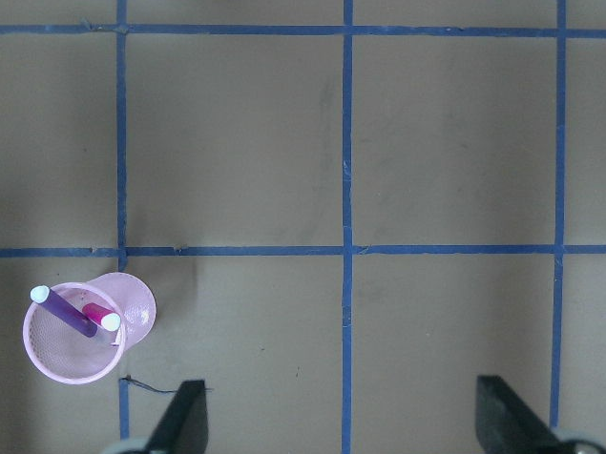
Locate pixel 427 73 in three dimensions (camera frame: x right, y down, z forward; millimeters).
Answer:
(136, -168, 485)

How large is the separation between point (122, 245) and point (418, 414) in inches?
14.91

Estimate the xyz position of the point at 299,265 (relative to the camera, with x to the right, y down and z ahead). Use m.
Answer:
(-0.004, 0.043, 0.490)

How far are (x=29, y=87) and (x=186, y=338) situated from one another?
319 mm

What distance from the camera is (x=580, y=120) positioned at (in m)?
0.49

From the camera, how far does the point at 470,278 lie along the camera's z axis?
495 mm

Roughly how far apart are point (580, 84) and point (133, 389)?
601mm

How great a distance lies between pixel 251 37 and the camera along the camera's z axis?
0.48 meters

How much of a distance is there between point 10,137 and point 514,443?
53.8cm

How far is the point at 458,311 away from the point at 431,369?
7.2cm

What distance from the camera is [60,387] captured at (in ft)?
1.60

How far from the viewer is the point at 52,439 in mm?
490

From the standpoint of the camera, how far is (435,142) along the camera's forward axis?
488 millimetres

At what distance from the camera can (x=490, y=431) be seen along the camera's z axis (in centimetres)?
13.3

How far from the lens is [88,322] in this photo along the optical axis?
15.72 inches

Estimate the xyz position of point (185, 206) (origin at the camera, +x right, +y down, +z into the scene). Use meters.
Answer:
(-0.128, -0.022, 0.484)

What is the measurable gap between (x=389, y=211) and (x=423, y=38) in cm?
19.2

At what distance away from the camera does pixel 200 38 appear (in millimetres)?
477
